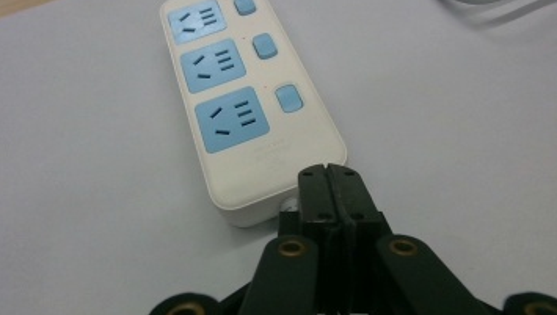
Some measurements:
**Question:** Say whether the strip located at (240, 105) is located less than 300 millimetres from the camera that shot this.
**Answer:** Yes

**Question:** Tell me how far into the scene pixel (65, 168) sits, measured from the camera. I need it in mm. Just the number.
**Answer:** 219

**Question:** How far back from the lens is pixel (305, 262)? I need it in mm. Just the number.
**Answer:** 67

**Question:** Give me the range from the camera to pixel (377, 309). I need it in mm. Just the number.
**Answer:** 71

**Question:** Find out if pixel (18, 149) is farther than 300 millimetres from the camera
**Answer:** No

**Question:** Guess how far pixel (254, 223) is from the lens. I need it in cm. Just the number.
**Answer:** 17.5

